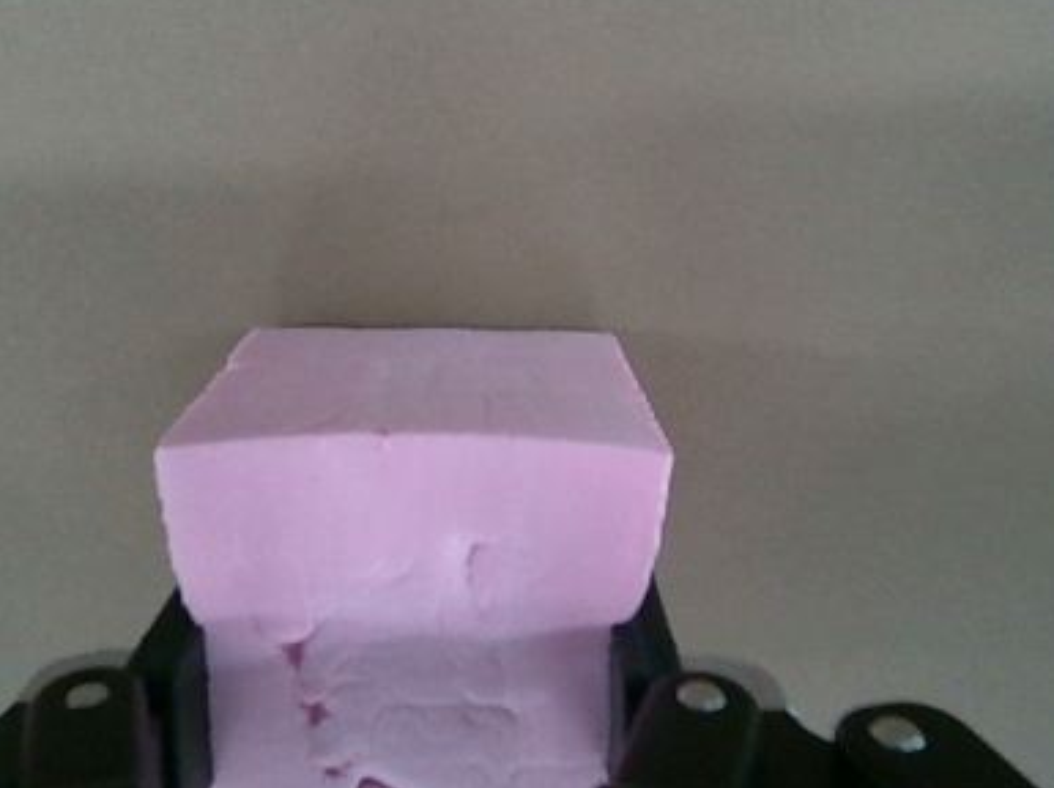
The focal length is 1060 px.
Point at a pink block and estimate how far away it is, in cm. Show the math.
Position in the image: (414, 515)
Endpoints: (190, 606), (636, 606)
Apparent size = 636 − 190 = 446 px
True size ≈ 5.6 cm
Distance = focal length × true size ÷ apparent size = 1060 × 5.6 ÷ 446 = 13.3 cm
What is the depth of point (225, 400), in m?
0.146
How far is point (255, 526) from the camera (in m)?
0.130
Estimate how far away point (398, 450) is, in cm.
12.9
